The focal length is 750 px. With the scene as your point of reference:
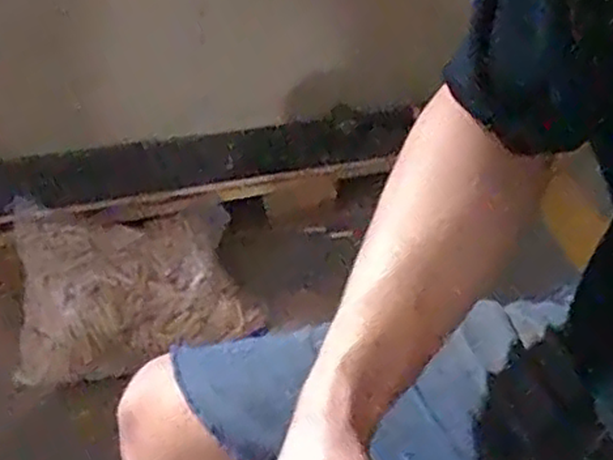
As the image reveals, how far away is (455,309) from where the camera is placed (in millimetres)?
424

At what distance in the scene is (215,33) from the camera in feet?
3.62

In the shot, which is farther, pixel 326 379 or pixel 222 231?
pixel 222 231

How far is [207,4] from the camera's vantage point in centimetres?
105.3

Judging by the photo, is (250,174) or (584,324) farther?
(250,174)

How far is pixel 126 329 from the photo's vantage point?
105.5 centimetres

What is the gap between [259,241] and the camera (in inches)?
47.04

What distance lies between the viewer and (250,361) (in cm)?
56.7

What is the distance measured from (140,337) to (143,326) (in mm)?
18

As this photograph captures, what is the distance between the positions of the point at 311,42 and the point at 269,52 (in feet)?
0.25

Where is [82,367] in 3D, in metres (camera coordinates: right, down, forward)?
(-0.317, 0.196, 1.062)

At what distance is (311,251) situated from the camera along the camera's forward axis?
1243mm

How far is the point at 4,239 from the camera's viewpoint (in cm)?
110.5

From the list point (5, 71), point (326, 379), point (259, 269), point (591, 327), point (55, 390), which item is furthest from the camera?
point (259, 269)

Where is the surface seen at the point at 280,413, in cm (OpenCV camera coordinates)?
(-1.9, 13.1, 53.8)

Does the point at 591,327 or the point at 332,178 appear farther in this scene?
the point at 332,178

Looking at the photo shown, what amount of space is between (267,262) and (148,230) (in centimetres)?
19.4

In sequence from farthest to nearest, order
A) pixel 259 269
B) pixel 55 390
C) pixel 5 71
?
pixel 259 269 > pixel 55 390 > pixel 5 71

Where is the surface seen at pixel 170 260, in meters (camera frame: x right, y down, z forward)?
(-0.200, 0.045, 1.100)

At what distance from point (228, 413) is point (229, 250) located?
2.058 ft

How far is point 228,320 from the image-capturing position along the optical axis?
1147 mm

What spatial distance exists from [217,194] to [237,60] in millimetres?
213

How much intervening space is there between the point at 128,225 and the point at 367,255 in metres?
0.79
